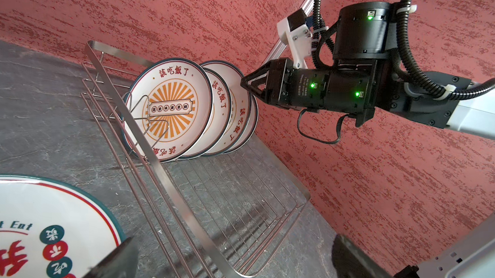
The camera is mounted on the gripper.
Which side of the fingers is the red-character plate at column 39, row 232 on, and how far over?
The horizontal offset in the image from the tool tip to the red-character plate at column 39, row 232 is 19.3 cm left.
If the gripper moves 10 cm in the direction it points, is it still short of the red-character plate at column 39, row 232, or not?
No
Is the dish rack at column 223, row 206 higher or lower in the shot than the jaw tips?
In the shot, the dish rack at column 223, row 206 appears higher than the jaw tips.
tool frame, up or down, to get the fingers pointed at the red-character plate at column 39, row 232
For pointing at the red-character plate at column 39, row 232, the required vertical shift in the end effector's frame is down.
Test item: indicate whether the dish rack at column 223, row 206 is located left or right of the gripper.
Relative to the end effector, the dish rack at column 223, row 206 falls on the left.
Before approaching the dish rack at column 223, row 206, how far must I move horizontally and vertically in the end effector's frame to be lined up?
In the tool frame, pointing the fingers straight at the dish rack at column 223, row 206 calls for a shift of 2.1 cm left and 21.2 cm down.
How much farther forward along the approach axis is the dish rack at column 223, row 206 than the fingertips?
The axial distance from the jaws to the dish rack at column 223, row 206 is 23.3 cm.
